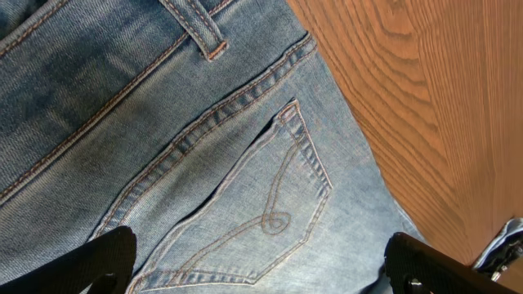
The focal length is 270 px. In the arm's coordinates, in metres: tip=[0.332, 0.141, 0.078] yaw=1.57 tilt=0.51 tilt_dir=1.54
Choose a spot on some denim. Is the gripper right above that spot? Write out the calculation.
Denim: at (182, 137)
Going straight down, the gripper lands at: (192, 149)
Offset right in the image ≈ -0.005 m
Offset up in the image ≈ 0.009 m
Image right, in the arm's axes = (cos(yaw), sin(yaw)) = (cos(1.57), sin(1.57)) = (0.001, 1.000)
Image up, in the arm's axes = (-sin(yaw), cos(yaw)) = (-1.000, 0.001)
Move = offset right * image right + offset up * image up = -0.005 * (0.001, 1.000) + 0.009 * (-1.000, 0.001) = (-0.009, -0.005) m
New position = tip + move = (0.332, 0.141) + (-0.009, -0.005) = (0.323, 0.136) m
Distance to move = sqrt((-0.009)^2 + (-0.005)^2) = 0.010 m
Lined up (within 0.02 m)? 0.010 < 0.02, so yes
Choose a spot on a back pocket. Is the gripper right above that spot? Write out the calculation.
Back pocket: at (251, 225)
Going straight down, the gripper lands at: (192, 149)
Offset right in the image ≈ 0.037 m
Offset up in the image ≈ -0.077 m
Image right, in the arm's axes = (cos(yaw), sin(yaw)) = (cos(1.57), sin(1.57)) = (0.001, 1.000)
Image up, in the arm's axes = (-sin(yaw), cos(yaw)) = (-1.000, 0.001)
Move = offset right * image right + offset up * image up = 0.037 * (0.001, 1.000) + (-0.077) * (-1.000, 0.001) = (0.077, 0.037) m
New position = tip + move = (0.332, 0.141) + (0.077, 0.037) = (0.409, 0.178) m
Distance to move = sqrt(0.077^2 + 0.037^2) = 0.085 m
Lined up (within 0.02 m)? 0.085 >= 0.02, so no
